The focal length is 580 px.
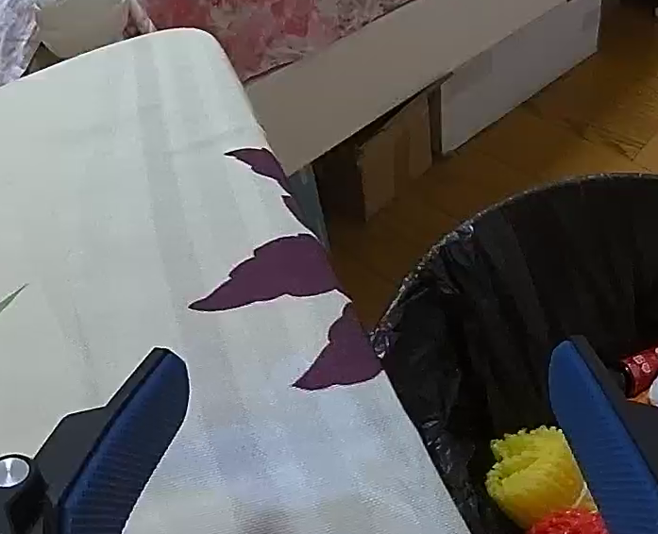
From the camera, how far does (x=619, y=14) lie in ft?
4.875

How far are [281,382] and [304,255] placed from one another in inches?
1.97

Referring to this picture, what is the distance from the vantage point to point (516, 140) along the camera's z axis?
1179 millimetres

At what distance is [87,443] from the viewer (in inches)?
3.42

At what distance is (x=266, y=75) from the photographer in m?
0.691

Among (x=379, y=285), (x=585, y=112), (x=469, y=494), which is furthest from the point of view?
(x=585, y=112)

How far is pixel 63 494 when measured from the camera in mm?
75

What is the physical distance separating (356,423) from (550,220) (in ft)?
0.612

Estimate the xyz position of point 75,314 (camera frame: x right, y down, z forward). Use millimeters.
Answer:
(-86, 18, 185)

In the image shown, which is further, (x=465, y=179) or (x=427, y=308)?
(x=465, y=179)

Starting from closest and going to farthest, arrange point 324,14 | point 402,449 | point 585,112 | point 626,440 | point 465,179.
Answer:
point 626,440
point 402,449
point 324,14
point 465,179
point 585,112

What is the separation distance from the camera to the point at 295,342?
0.564 ft

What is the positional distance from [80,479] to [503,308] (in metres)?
0.239

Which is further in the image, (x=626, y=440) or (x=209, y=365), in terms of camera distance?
(x=209, y=365)

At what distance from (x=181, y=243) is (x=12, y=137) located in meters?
0.145

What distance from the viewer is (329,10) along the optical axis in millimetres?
695

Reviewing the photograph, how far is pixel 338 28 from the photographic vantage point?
72.5 cm

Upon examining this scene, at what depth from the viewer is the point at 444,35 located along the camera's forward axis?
882 millimetres

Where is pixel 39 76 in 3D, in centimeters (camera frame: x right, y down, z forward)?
(-18.1, -11.2, 31.1)

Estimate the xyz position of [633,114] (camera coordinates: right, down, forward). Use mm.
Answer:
(711, -343, 1185)

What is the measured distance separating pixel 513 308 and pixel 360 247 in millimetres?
756

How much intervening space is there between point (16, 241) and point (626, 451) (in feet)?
0.733

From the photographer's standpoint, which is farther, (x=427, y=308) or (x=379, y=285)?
(x=379, y=285)
